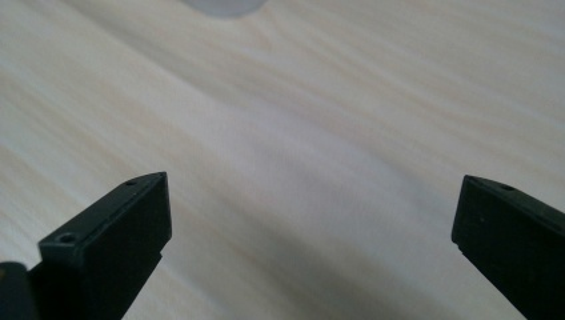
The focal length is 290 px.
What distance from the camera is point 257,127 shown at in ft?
0.509

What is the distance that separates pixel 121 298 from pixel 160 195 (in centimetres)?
2.9

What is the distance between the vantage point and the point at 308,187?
14.4cm

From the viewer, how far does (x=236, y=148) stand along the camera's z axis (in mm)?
150

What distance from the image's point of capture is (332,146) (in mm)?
152

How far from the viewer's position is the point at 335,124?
15.7 centimetres

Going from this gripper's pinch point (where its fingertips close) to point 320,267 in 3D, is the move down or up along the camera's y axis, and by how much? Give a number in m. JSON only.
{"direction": "down", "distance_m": 0.040}

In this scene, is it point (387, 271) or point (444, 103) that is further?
point (444, 103)

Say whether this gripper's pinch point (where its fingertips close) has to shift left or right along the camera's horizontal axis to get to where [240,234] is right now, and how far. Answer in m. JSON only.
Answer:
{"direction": "left", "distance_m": 0.028}

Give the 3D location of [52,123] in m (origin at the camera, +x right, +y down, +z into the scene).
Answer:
(-0.122, -0.020, 0.154)

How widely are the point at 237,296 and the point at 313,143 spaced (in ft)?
0.269

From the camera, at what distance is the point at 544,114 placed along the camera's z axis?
0.533 ft

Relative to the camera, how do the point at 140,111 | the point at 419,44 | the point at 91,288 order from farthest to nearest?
the point at 419,44
the point at 140,111
the point at 91,288

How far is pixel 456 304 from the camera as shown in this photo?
12.6 centimetres

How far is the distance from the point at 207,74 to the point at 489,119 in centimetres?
16.2

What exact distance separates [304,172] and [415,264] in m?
0.066

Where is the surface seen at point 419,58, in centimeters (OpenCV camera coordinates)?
(8.4, -6.3, 17.5)

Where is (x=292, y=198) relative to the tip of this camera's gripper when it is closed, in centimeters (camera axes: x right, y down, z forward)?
(-0.4, 1.0, 3.0)

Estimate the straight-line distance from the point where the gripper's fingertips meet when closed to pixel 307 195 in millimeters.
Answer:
32

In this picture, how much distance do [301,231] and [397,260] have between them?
0.046 meters

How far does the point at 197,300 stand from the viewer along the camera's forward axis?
0.125 metres

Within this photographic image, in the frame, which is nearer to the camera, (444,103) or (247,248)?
(247,248)

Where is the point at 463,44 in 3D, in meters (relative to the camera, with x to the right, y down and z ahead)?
(0.114, -0.073, 0.180)

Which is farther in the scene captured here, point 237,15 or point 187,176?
point 237,15

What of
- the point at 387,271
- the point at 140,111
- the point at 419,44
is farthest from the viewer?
the point at 419,44

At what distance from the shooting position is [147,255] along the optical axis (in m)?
0.079

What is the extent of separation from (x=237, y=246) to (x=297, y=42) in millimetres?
125
